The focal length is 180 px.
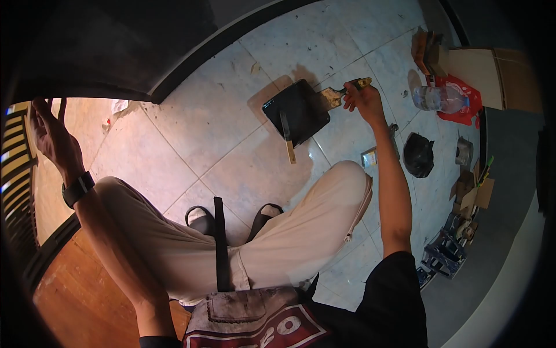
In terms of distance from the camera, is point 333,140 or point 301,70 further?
point 333,140

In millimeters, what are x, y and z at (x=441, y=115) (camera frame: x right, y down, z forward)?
(1010, -349, 708)

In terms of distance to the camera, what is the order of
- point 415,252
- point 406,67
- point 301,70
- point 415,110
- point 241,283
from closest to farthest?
point 241,283 < point 301,70 < point 406,67 < point 415,110 < point 415,252

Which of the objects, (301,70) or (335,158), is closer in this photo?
(301,70)

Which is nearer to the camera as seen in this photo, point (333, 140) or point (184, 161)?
point (184, 161)

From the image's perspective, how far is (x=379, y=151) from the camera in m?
0.373

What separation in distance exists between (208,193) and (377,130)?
0.554m

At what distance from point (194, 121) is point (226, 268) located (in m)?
0.438

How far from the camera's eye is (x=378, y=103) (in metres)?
0.361

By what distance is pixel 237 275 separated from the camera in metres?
0.322

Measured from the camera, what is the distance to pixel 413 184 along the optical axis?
0.804 m

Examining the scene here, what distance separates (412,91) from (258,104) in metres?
0.767

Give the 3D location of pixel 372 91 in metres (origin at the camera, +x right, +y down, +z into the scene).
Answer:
(0.235, -0.198, 0.361)

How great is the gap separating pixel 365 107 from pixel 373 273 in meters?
0.368

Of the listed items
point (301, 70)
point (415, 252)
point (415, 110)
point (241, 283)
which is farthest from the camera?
point (415, 252)

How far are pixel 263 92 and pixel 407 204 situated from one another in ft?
1.683

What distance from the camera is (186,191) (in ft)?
1.888

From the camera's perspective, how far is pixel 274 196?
0.654m

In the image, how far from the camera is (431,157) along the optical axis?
0.668 meters

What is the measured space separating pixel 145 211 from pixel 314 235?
1.146 feet

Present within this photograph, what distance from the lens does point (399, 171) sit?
33.3cm

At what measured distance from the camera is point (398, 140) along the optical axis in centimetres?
69.3

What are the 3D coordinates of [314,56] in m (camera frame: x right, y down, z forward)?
(0.131, -0.405, 0.522)
